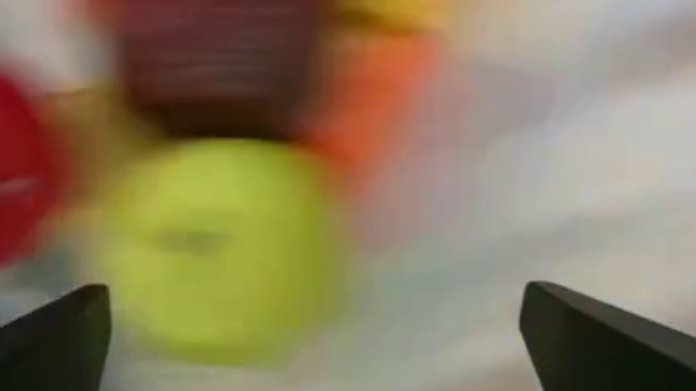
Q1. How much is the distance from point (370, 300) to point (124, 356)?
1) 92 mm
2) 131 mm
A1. 2

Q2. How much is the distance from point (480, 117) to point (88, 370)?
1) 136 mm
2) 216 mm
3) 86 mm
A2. 2

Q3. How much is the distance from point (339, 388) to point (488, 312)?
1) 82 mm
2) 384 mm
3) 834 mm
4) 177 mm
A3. 1

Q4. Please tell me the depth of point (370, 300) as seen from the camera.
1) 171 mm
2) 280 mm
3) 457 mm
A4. 2

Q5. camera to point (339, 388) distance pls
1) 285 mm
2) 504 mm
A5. 1

